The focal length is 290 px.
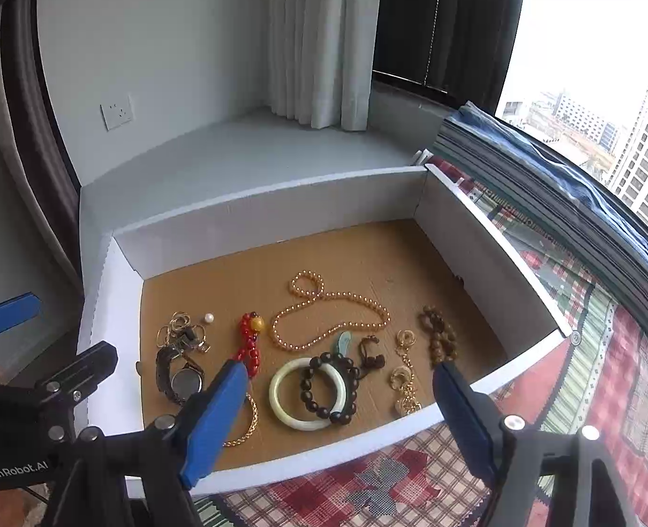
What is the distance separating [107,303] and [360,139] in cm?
66.0

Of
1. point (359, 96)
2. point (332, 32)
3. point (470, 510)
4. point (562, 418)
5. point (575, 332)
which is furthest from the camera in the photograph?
point (359, 96)

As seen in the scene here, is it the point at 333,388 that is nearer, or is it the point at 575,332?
the point at 333,388

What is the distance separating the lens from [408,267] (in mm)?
398

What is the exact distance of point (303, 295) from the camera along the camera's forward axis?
14.22 inches

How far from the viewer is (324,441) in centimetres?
24.8

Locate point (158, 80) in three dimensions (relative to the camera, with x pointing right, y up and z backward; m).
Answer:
(-0.470, 0.520, -0.598)

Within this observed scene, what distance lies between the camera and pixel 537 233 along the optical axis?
1.500 ft

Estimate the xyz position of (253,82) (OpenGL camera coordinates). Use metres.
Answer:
(-0.235, 0.590, -0.792)

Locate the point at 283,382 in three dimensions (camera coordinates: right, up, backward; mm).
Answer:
(-43, -124, -286)

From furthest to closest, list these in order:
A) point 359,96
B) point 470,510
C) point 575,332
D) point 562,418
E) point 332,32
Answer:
1. point 359,96
2. point 332,32
3. point 575,332
4. point 562,418
5. point 470,510

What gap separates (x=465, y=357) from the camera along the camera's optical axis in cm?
30.7

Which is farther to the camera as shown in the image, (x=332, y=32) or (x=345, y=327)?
(x=332, y=32)

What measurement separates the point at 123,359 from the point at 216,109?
79.7 centimetres

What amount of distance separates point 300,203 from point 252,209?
0.214 feet

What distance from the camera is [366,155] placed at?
2.098 ft

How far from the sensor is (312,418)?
0.26m

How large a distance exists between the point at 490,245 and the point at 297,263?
255mm

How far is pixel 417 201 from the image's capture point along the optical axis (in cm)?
44.2

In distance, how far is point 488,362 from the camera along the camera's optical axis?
0.986ft

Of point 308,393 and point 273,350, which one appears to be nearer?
point 308,393

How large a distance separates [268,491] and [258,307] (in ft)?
0.71

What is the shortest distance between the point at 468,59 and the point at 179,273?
786 millimetres
